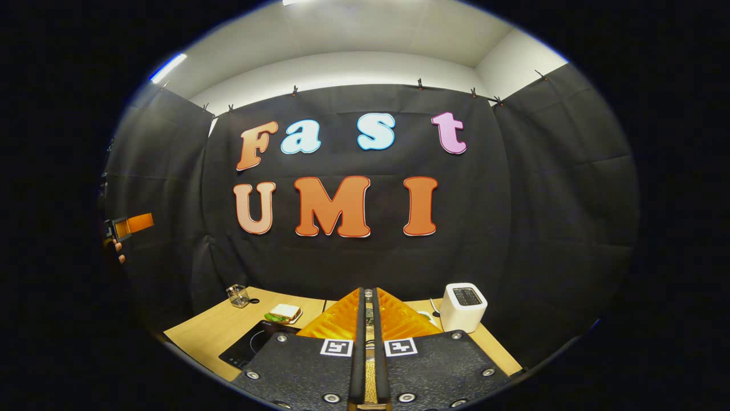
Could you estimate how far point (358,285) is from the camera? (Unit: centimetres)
It's 80.1 centimetres away.

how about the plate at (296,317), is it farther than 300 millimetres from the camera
yes

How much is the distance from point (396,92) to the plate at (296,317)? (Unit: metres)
Close to 1.310 metres.

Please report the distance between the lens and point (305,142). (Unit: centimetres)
It's roughly 80.6 centimetres from the lens.

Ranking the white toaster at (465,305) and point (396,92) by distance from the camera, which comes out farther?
Point (396,92) is farther.

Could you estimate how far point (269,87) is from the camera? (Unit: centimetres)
That's 95.7 centimetres.

